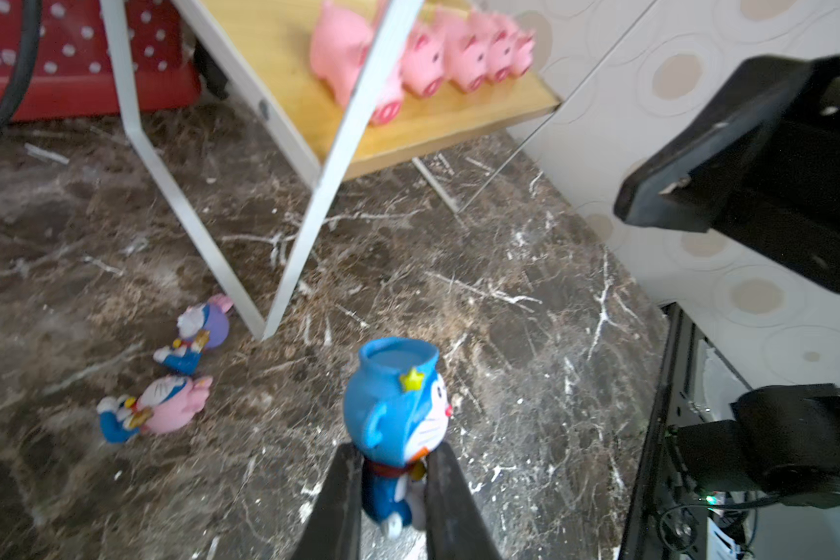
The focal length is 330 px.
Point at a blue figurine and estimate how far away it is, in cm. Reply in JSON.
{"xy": [398, 409], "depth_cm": 8.0}
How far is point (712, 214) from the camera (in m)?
0.150
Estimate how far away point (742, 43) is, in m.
0.452
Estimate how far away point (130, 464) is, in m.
0.180
